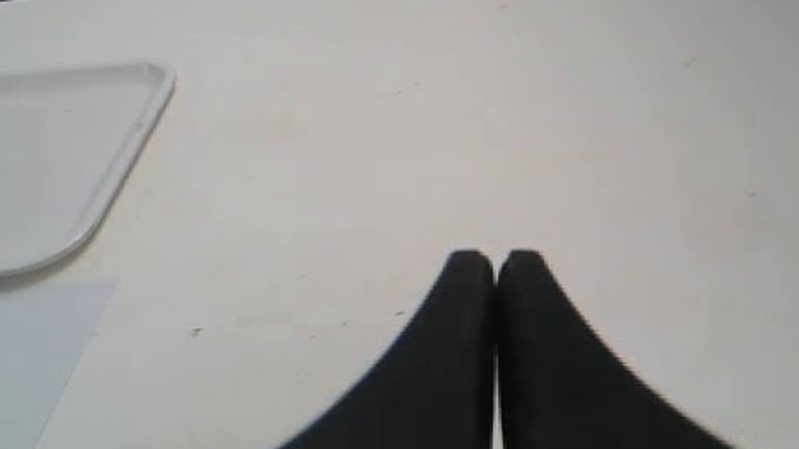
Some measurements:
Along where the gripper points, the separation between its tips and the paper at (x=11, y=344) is 21.1 cm.
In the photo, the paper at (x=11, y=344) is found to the left of the gripper.
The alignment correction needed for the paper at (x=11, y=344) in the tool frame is 20.3 cm to the left and 14.3 cm down.
